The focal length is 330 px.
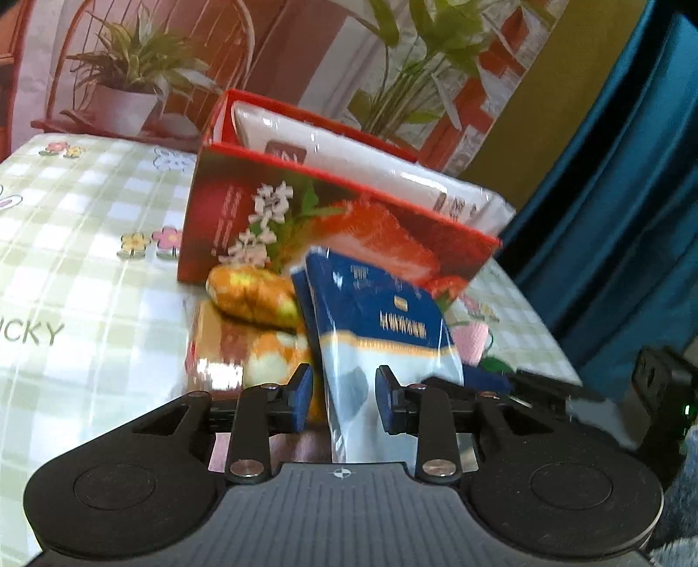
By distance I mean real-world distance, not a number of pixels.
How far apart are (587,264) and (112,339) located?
30.14 inches

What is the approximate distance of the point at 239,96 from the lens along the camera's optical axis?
1.062ft

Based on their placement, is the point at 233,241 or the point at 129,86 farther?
the point at 129,86

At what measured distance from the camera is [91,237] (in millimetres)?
227

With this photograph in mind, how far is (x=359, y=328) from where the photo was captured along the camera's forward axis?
16.0 cm

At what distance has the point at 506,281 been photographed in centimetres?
59.9

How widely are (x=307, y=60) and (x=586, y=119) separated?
0.71 meters

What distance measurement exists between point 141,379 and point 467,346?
285 millimetres

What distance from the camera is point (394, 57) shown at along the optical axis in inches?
18.45

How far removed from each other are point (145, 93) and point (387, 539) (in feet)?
2.04

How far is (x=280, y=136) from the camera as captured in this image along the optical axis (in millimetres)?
202

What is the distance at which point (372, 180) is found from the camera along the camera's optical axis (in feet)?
0.79

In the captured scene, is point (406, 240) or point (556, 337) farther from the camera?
point (556, 337)

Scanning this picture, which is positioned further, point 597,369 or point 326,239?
point 597,369

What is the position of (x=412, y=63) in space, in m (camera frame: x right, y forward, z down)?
(0.122, 0.482, -0.422)

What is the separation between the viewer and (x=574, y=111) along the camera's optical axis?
57.1 centimetres

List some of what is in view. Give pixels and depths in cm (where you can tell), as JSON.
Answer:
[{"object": "checked tablecloth", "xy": [87, 244], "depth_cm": 22.0}, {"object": "box", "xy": [349, 227], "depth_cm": 25.1}, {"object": "blue curtain", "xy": [632, 196]}, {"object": "large white pack", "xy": [349, 152], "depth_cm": 22.7}]

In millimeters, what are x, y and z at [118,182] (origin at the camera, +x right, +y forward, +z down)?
(-267, 296, -129)
